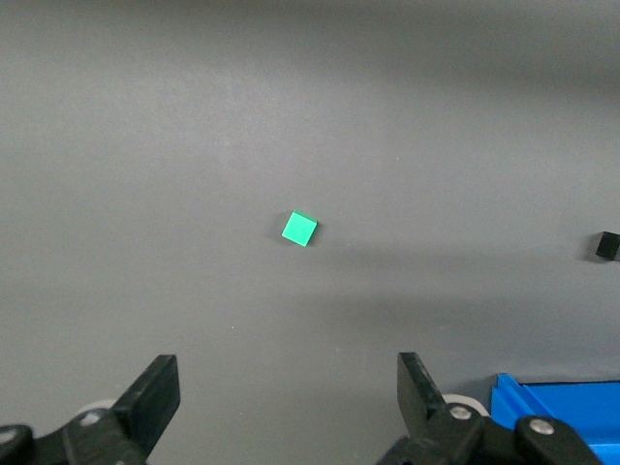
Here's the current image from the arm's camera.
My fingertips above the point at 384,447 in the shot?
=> Yes.
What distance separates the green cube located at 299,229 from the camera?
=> Estimated at 49.7 cm.
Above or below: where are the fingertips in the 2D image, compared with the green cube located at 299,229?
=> The fingertips appear below the green cube located at 299,229 in the 2D image.
